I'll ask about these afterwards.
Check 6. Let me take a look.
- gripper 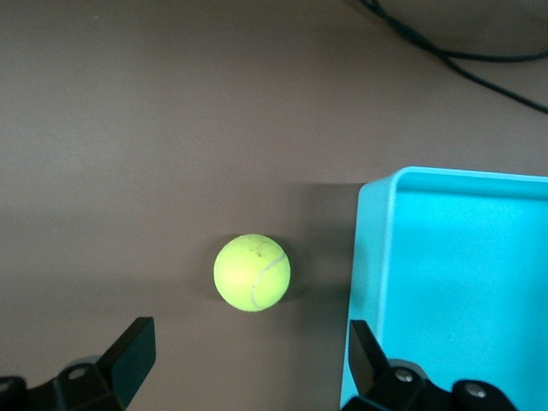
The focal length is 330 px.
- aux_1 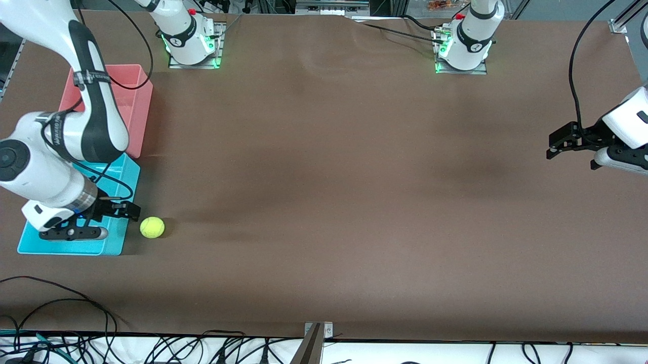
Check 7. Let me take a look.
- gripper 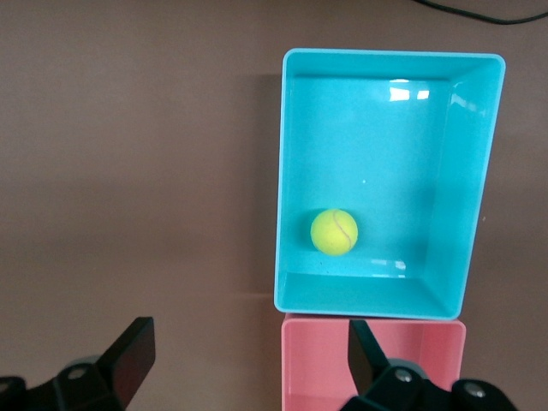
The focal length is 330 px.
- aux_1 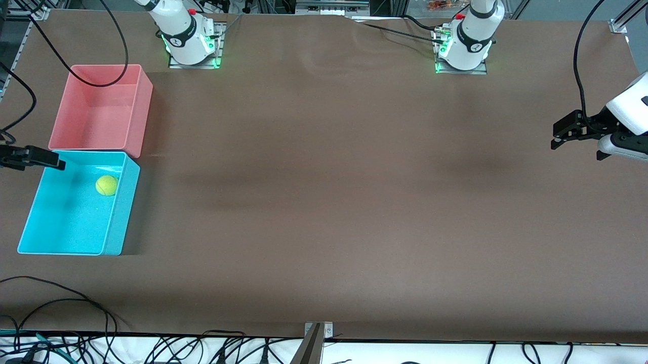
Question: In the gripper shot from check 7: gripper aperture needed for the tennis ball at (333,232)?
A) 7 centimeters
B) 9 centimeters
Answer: A)

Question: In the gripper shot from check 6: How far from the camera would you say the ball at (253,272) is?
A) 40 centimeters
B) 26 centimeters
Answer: B)

